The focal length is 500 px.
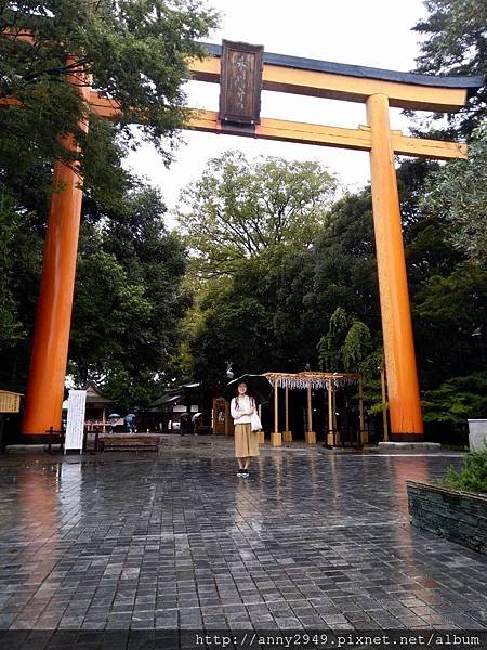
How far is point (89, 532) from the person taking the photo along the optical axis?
4836mm

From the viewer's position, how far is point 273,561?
12.8 ft

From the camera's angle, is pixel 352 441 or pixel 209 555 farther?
pixel 352 441

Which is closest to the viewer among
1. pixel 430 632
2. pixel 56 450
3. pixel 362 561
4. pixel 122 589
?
pixel 430 632

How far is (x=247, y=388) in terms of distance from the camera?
10.1 metres

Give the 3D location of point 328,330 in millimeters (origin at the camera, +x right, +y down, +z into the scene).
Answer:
(3642, 255, 21375)

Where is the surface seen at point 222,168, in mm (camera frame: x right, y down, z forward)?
(-1369, -10145, 32344)

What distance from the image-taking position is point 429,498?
4918 mm

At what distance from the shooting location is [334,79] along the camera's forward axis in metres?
17.9

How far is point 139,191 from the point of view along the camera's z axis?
2131cm

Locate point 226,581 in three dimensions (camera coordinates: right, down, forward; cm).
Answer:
(-12, 176, 344)

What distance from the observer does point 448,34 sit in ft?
42.7

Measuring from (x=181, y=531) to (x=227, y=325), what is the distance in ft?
68.0

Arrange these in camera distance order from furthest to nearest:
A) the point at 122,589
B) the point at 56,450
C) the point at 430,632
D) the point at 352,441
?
the point at 352,441 → the point at 56,450 → the point at 122,589 → the point at 430,632

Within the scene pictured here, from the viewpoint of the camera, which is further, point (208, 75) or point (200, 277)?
point (200, 277)

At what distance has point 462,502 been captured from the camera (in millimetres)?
4336

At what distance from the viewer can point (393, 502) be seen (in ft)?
21.4

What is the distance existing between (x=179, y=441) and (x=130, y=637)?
21.4 m

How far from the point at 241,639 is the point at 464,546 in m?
2.60

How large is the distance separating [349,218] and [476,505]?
60.7ft

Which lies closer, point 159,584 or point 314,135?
point 159,584

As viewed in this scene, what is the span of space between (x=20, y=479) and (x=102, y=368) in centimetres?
1268

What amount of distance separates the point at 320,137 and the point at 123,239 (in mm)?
8456
